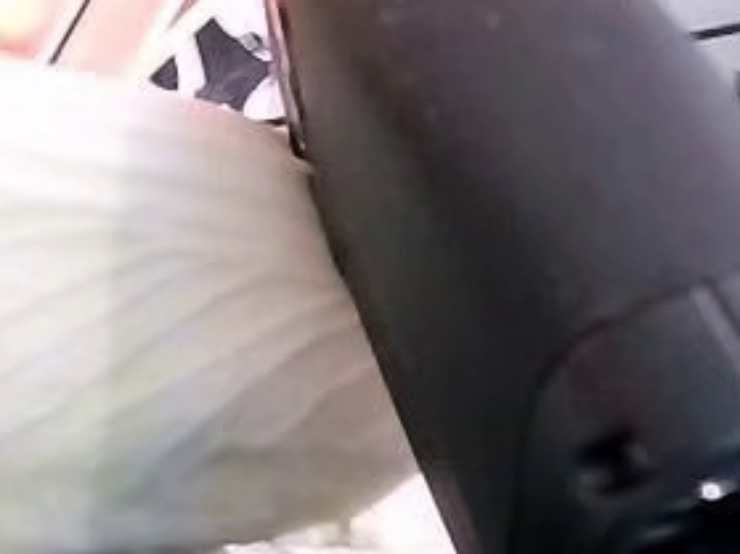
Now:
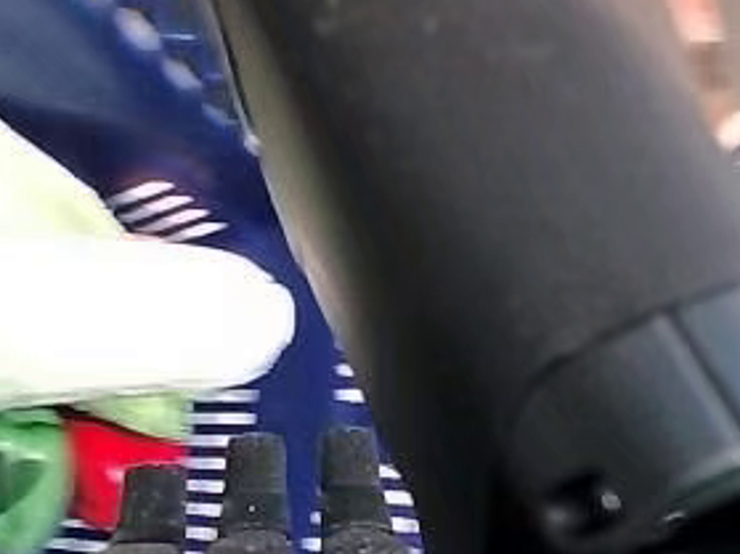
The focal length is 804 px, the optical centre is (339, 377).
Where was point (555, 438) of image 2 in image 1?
on the gripper
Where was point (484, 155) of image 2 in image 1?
moved
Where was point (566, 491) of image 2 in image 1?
on the gripper
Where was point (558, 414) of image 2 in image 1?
on the gripper
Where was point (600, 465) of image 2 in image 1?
on the gripper
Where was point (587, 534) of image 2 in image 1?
on the gripper
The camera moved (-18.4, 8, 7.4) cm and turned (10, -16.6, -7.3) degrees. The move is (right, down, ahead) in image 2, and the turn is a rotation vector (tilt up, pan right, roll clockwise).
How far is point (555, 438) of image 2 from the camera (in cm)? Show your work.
Same point in image 1: it moves with the camera, so can't triangulate
Depth ≈ 5.6 cm
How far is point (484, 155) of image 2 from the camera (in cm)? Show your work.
Same point in image 1: it moved, so can't triangulate
Depth ≈ 6.2 cm
